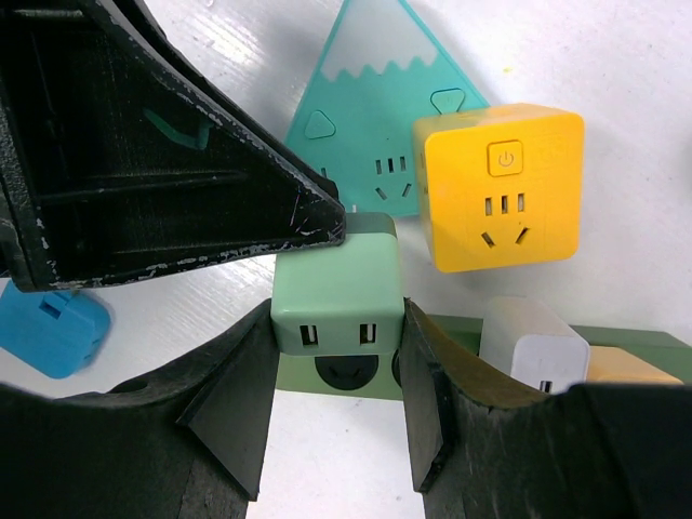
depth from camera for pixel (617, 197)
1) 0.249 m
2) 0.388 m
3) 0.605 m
1) 0.249 m
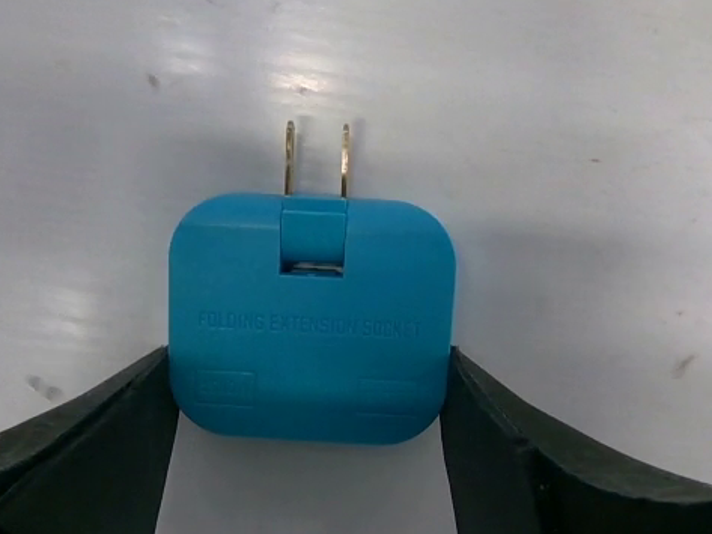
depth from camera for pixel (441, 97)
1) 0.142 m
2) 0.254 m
1) 0.142 m
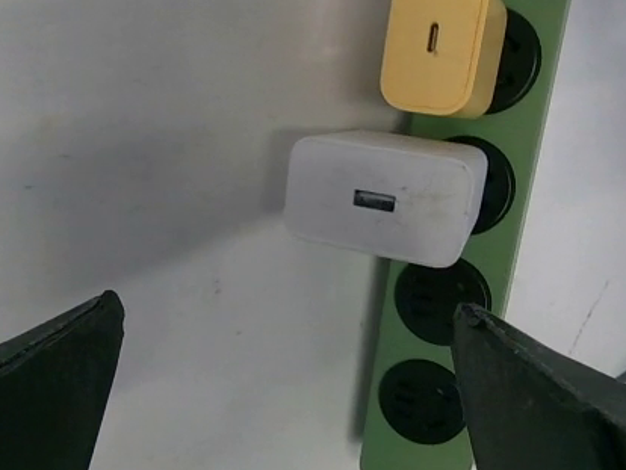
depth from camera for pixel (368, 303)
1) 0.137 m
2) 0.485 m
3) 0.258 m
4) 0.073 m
3) 0.258 m
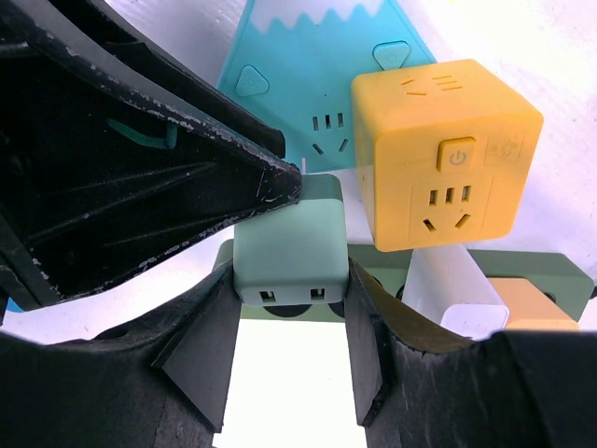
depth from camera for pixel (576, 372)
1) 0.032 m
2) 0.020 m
1) 0.032 m
